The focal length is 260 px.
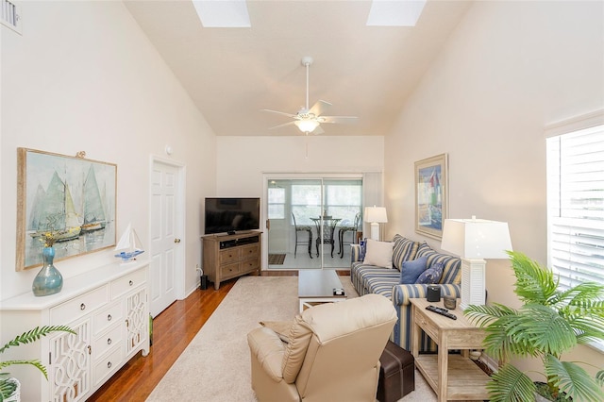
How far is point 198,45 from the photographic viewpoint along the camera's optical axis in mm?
3244

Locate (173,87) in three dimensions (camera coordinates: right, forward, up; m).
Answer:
(-1.85, 3.67, 1.63)

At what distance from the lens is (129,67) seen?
9.17ft

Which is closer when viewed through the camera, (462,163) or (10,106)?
(10,106)

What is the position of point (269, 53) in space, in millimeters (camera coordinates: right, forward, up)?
(-426, 3342, 1933)

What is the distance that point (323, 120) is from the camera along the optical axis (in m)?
2.98

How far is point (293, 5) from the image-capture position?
2748mm

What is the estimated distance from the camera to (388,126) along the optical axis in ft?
17.0

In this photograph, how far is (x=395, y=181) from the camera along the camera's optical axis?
16.2 ft

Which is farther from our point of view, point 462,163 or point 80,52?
point 462,163

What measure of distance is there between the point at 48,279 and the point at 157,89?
2555 mm

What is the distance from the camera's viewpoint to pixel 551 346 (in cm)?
122

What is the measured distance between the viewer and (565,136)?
1791mm

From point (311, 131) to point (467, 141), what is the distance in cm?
176

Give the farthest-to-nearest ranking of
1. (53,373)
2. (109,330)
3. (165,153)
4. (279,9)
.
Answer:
(165,153), (279,9), (109,330), (53,373)

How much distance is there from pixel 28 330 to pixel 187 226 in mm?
2689

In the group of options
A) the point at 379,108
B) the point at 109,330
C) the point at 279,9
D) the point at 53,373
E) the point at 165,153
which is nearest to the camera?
the point at 53,373

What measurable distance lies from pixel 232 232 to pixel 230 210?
42cm

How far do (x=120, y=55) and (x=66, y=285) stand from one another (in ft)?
7.46

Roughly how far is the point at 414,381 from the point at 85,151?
3.40 m

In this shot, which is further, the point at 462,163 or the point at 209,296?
the point at 209,296

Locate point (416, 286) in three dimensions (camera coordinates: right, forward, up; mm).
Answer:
(1121, 2496, -835)

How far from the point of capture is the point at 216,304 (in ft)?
12.5
